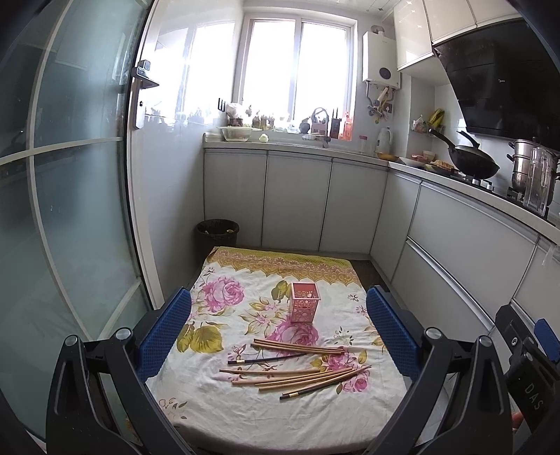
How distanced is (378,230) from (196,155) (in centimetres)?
128.9

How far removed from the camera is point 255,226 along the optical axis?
56.75 inches

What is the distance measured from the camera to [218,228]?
1.353m

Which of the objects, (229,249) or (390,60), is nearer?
(229,249)

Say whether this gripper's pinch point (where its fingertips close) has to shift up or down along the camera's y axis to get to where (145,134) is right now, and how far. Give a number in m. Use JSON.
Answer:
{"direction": "up", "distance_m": 0.362}

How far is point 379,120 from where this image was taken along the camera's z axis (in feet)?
5.355

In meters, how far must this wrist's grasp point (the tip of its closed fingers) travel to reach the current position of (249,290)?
0.616

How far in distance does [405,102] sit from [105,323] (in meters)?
2.193

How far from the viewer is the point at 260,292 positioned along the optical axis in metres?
0.715

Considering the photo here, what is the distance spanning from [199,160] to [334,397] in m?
1.295

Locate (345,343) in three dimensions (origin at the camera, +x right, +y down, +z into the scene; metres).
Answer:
(0.182, 0.319, 0.524)

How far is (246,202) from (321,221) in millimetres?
511

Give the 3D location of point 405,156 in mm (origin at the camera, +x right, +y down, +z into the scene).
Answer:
(1016, -583, 1463)

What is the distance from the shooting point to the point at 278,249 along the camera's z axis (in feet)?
4.963

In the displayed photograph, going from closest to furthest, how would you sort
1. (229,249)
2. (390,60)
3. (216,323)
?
1. (216,323)
2. (229,249)
3. (390,60)

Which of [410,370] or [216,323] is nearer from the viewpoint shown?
[410,370]

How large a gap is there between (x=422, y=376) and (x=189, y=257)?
4.114ft

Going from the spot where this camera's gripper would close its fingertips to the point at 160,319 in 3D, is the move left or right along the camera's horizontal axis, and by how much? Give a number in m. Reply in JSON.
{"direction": "left", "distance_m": 0.053}

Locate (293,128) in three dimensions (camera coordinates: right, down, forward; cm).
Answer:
(12.2, -88.4, 176.6)

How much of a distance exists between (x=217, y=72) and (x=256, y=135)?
58.2 centimetres

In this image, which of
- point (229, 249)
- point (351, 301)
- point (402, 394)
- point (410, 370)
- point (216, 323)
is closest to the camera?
point (410, 370)

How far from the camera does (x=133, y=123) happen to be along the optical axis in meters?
0.370

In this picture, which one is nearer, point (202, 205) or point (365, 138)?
point (202, 205)

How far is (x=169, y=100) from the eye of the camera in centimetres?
68.5

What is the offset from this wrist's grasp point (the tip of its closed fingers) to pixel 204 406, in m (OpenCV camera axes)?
(-0.156, 0.334, 0.185)

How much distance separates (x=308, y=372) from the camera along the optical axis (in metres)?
0.434

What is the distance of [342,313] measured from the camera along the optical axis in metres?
0.641
